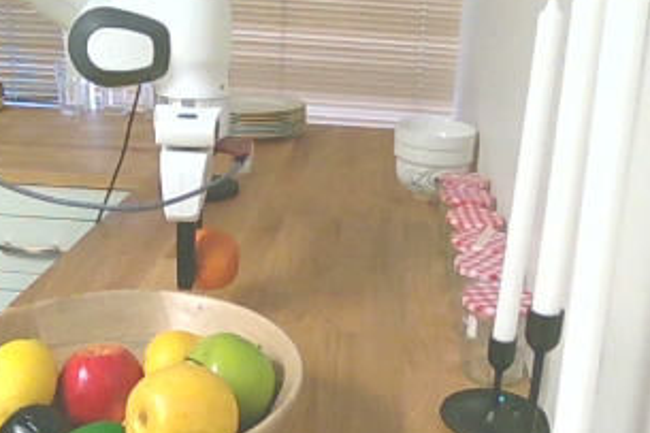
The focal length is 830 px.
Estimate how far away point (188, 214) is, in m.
0.887
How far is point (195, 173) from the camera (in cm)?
87.8
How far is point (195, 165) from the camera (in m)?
0.878
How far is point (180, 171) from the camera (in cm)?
87.7
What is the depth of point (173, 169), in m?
0.877
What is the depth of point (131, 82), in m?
0.894
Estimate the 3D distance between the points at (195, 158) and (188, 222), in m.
0.093
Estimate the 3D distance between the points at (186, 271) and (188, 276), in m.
0.006
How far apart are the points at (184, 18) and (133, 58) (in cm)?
7.0
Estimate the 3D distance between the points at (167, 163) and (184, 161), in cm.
1.8
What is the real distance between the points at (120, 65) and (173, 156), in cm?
11.2
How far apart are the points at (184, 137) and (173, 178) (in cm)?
4.4
